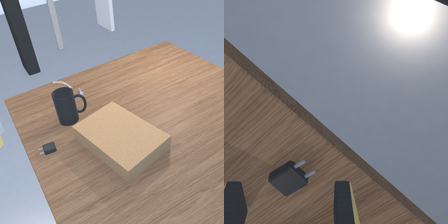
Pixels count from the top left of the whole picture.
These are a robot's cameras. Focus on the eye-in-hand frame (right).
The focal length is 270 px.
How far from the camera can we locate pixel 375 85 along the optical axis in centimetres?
114.1

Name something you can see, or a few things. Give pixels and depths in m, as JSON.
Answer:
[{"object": "charger", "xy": [290, 177], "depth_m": 0.309}]

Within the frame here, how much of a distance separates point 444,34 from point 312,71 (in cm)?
51.8

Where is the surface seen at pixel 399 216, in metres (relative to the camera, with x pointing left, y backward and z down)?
(-0.086, -0.368, 0.141)

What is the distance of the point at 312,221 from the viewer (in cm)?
37.4

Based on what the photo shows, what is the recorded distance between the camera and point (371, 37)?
1.044m

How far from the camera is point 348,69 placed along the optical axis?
1105 millimetres

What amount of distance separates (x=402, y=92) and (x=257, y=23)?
2.113 ft

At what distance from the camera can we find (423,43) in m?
1.057

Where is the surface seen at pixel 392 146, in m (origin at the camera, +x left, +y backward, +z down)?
(-0.265, -1.299, 0.162)

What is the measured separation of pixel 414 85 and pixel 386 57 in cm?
17.3

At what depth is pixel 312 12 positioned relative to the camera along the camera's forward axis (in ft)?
3.262

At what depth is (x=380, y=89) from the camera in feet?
3.776

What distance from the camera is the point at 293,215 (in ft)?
1.207
